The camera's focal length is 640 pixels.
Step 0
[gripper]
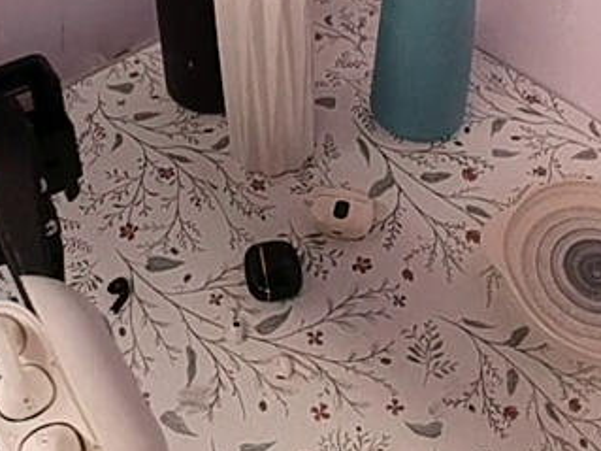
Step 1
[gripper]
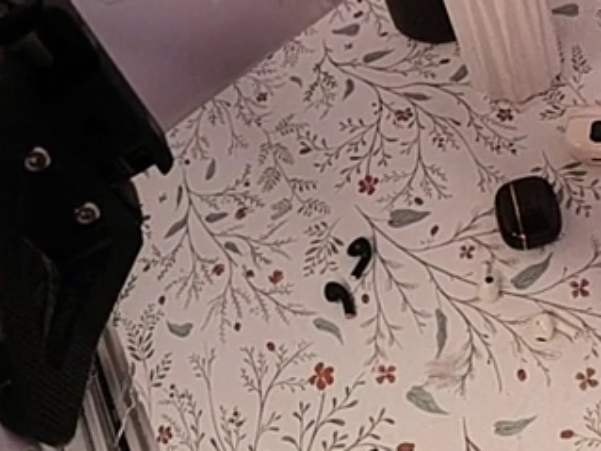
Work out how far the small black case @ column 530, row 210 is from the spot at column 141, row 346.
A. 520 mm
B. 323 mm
B

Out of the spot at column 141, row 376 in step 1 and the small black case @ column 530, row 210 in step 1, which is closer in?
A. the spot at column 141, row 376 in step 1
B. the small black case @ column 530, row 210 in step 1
B

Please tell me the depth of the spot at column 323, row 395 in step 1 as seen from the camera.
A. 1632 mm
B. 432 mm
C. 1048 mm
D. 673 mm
B

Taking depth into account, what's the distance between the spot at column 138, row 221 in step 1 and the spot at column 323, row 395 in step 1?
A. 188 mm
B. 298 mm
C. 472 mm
B

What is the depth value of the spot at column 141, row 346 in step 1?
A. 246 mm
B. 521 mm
B

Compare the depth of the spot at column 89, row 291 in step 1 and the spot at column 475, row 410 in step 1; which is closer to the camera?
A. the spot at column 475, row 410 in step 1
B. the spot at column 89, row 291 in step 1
B

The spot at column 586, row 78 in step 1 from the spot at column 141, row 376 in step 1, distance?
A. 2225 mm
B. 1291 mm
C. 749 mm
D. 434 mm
D

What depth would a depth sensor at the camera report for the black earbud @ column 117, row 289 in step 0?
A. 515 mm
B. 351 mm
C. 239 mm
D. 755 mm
A

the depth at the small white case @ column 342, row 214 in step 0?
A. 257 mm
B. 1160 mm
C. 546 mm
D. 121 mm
C

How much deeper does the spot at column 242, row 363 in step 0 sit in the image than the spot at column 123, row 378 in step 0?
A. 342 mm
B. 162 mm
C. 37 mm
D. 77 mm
A

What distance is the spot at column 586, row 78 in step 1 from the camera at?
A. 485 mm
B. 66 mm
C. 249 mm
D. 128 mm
A

